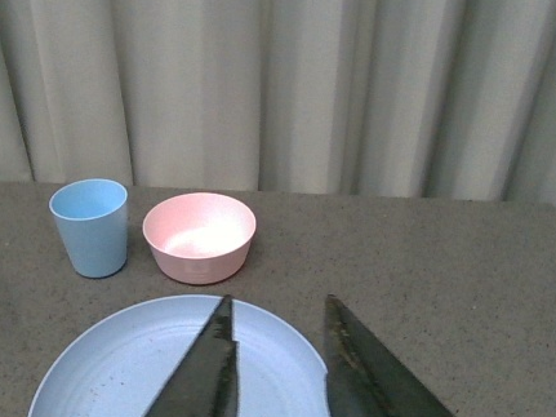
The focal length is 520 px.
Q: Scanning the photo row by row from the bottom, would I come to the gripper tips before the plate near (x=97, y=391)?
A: No.
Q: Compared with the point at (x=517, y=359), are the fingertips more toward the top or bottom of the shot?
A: The fingertips are closer to the top edge than the point at (x=517, y=359).
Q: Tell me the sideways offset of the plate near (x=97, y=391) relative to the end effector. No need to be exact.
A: Just about 11 cm to the left.
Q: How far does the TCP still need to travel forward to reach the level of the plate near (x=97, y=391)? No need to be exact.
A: About 20 cm, forward only.
